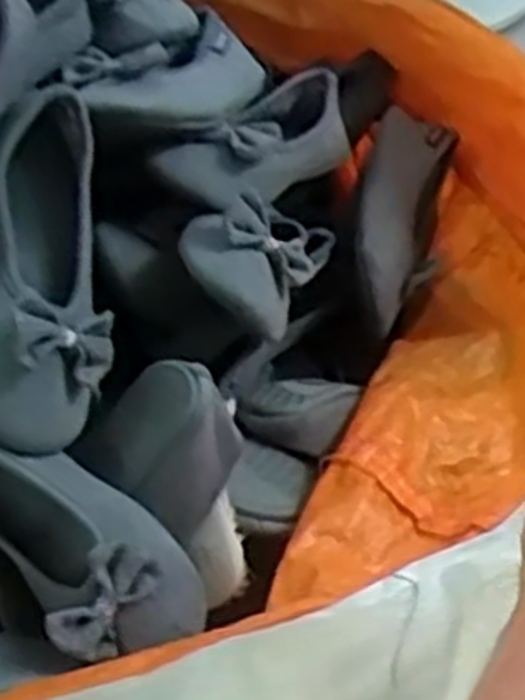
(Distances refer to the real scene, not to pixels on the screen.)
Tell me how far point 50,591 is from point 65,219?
0.793 feet

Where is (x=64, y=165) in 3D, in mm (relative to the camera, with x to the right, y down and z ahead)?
(-133, -122, 738)

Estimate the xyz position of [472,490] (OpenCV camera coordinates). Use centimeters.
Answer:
(15.7, 10.4, 77.6)

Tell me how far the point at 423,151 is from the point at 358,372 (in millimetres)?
208

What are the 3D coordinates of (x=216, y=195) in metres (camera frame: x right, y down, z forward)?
(-0.034, -0.114, 0.814)

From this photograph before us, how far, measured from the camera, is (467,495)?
2.534 feet

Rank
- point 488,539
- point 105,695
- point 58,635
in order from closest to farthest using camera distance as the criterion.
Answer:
point 105,695
point 488,539
point 58,635

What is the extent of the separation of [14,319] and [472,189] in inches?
21.05

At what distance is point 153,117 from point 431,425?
0.981 feet

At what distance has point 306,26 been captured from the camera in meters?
1.157

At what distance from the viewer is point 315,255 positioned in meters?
0.937

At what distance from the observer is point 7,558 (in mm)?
653

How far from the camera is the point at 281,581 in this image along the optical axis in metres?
0.653

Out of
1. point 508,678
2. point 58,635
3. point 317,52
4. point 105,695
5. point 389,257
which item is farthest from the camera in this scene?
point 317,52

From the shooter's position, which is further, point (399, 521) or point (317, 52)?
point (317, 52)

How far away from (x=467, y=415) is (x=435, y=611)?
17.15 inches

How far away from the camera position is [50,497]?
25.06 inches

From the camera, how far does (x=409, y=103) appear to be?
3.704 ft

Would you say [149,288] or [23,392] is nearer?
[23,392]

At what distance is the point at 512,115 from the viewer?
2.978ft

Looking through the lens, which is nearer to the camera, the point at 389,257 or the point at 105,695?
the point at 105,695

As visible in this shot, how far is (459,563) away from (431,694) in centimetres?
7.8

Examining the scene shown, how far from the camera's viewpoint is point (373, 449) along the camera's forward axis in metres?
0.752
